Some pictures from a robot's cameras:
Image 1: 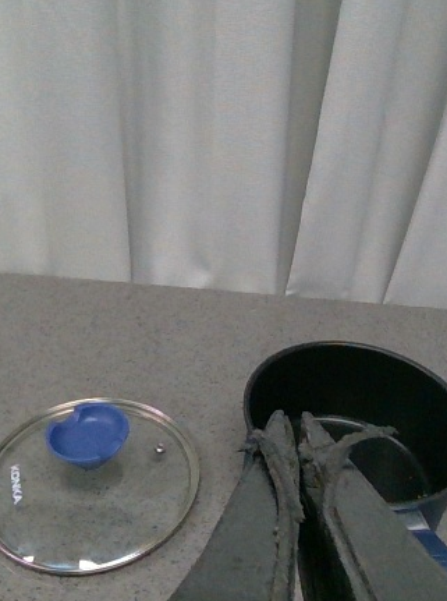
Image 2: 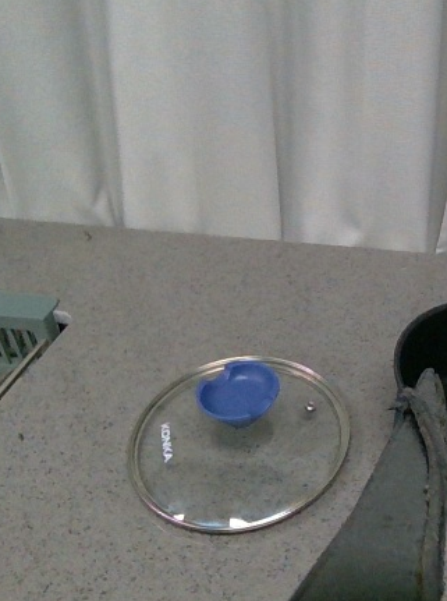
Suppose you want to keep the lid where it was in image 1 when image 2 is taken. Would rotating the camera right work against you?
no

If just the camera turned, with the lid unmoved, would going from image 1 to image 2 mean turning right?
no

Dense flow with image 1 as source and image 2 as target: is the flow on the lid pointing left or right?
right

